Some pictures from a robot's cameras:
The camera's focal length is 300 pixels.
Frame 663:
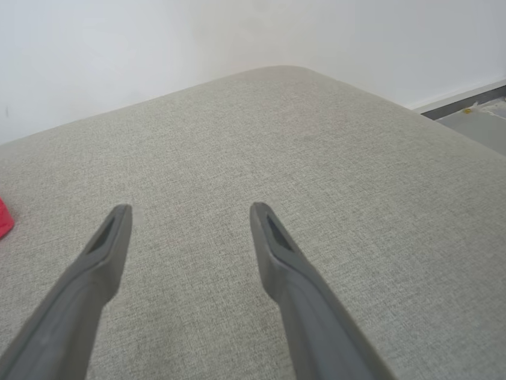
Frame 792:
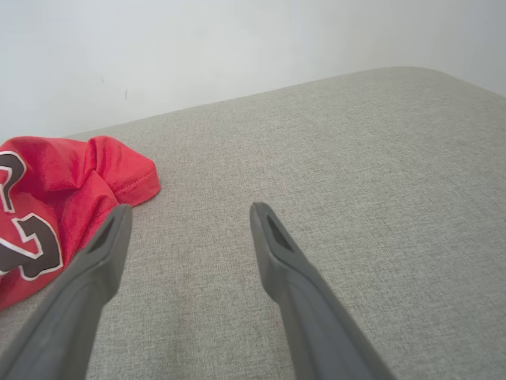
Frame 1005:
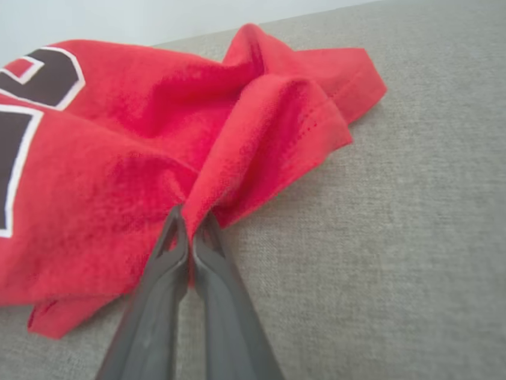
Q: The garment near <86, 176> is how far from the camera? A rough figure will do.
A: 4 inches
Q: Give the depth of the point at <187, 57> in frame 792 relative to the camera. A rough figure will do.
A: 21 inches
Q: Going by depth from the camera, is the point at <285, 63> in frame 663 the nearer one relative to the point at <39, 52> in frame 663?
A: No
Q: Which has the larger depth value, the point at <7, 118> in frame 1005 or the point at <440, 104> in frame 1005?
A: The point at <440, 104> in frame 1005
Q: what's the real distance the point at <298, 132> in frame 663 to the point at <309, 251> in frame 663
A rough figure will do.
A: 5 inches
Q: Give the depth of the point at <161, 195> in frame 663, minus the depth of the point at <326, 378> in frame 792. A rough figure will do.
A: 6 inches
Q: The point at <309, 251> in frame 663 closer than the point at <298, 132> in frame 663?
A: Yes
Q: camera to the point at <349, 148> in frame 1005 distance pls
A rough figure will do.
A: 6 inches
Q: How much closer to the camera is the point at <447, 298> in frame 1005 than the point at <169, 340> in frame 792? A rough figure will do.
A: 2 inches
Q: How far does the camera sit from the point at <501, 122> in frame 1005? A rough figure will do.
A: 6 inches
